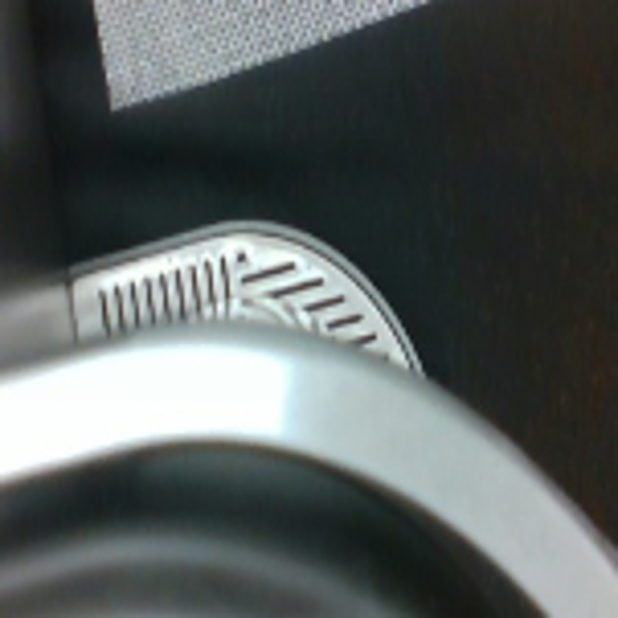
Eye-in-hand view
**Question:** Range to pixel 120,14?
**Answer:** From the lens, pixel 120,14 is about 38.9 cm away.

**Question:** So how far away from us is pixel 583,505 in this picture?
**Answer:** The camera is separated from pixel 583,505 by 39.7 cm.

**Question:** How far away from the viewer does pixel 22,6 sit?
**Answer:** From the viewpoint of this photo, pixel 22,6 is 37.0 cm away.

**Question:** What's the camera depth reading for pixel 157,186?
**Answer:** Pixel 157,186 is at a depth of 39.0 cm.

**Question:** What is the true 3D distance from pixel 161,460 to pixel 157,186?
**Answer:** A straight line from pixel 161,460 to pixel 157,186 would be 29.2 cm long.

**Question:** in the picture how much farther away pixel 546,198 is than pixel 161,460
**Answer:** Along the optical axis, pixel 546,198 is offset behind pixel 161,460 by 29.0 cm.

